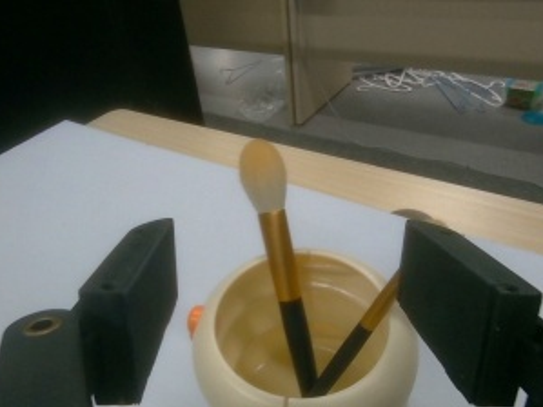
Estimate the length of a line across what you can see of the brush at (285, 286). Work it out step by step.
Real size ≈ 12.7 cm
Edge pixels: (256, 141), (306, 391)
Apparent size = √((306 − 256)² + (391 − 141)²) = 255 px
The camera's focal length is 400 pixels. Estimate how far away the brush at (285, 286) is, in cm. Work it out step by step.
Depth = focal length × real size ÷ apparent size = 400 × 12.7 ÷ 255 = 19.9 cm
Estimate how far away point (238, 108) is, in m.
2.100
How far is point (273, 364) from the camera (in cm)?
23.4
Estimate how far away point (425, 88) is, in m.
2.016
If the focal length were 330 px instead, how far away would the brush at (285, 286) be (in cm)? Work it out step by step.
Depth = focal length × real size ÷ apparent size = 330 × 12.7 ÷ 255 = 16.4 cm
